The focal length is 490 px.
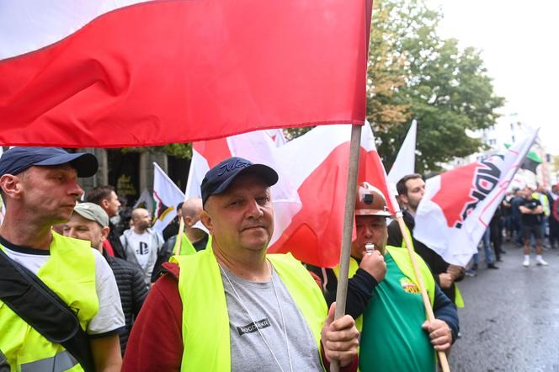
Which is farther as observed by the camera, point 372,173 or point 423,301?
point 372,173

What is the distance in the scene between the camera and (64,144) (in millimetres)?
1839

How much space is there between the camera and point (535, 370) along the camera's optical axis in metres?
5.13

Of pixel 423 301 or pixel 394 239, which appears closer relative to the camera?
pixel 423 301

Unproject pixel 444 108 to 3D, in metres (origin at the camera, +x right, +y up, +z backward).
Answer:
(8.05, 3.75, -23.84)

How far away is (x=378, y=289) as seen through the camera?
2451mm

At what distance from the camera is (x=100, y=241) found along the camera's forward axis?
340 centimetres

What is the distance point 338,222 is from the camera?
2998 millimetres

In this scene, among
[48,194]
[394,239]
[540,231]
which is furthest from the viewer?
[540,231]

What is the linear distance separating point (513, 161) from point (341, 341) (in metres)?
2.88

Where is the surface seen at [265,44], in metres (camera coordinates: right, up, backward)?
(-0.05, 0.56, -1.92)

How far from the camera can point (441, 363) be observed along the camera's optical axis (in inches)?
93.6

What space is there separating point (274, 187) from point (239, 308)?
152cm

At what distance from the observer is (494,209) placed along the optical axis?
3.75 meters

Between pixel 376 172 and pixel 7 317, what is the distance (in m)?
2.20

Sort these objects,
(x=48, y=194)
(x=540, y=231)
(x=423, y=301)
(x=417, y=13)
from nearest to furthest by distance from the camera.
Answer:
(x=48, y=194) < (x=423, y=301) < (x=540, y=231) < (x=417, y=13)

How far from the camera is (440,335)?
243cm

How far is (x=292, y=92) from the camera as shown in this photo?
1.83 m

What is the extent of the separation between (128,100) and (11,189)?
70 cm

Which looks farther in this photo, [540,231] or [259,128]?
[540,231]

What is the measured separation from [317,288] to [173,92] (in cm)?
104

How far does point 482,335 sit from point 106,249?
5.03 metres

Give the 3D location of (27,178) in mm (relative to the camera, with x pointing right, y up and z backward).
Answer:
(-1086, 31, -2111)
